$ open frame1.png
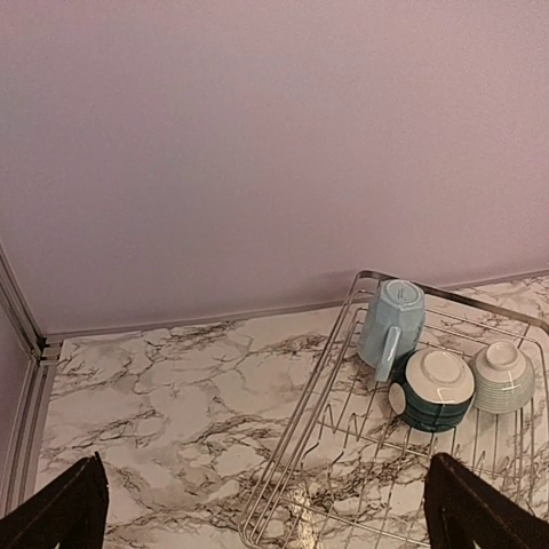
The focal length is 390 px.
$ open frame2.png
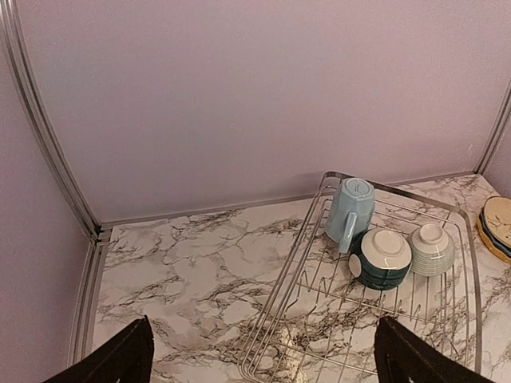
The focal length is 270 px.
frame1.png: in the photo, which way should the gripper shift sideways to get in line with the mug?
Right.
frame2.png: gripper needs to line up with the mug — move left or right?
Right.
